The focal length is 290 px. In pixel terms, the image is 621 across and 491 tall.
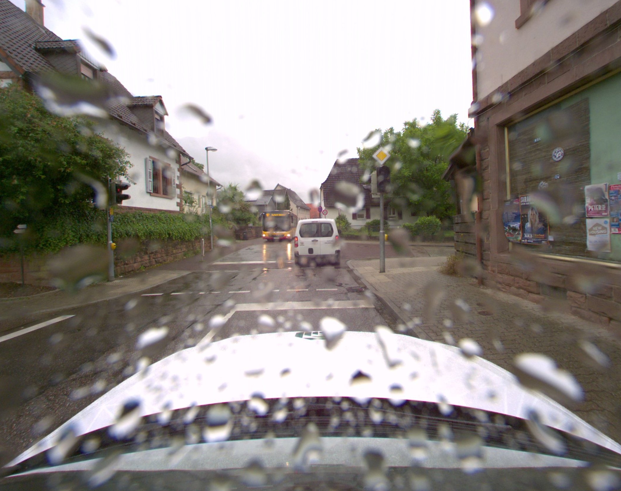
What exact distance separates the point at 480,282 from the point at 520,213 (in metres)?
1.59

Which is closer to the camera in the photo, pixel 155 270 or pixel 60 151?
pixel 60 151

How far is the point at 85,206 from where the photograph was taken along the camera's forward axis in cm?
870

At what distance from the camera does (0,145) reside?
5874mm

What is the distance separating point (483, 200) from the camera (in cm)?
570

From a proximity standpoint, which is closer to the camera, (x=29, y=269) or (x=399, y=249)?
(x=29, y=269)

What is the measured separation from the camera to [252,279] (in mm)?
8519

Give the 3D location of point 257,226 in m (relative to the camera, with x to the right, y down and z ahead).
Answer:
(-6.52, -2.35, 35.05)

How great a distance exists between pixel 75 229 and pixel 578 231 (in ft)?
35.7

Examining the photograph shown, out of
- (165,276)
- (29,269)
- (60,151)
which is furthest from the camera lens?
(165,276)

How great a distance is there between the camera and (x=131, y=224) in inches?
413

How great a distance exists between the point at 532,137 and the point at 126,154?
32.2 feet

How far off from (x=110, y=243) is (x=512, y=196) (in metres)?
10.4

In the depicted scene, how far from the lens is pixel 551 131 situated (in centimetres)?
425

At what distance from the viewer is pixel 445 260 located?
7601mm

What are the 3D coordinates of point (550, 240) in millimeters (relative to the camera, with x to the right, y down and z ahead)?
(3825, -90, 4518)

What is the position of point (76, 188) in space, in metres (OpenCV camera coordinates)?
(-6.07, -1.48, 7.42)

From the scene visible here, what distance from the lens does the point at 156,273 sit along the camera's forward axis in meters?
10.2

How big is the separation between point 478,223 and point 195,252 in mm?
13738

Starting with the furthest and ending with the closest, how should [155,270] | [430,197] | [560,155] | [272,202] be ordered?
1. [272,202]
2. [430,197]
3. [155,270]
4. [560,155]

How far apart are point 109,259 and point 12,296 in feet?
7.55

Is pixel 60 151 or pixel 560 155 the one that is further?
pixel 60 151

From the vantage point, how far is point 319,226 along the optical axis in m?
10.6
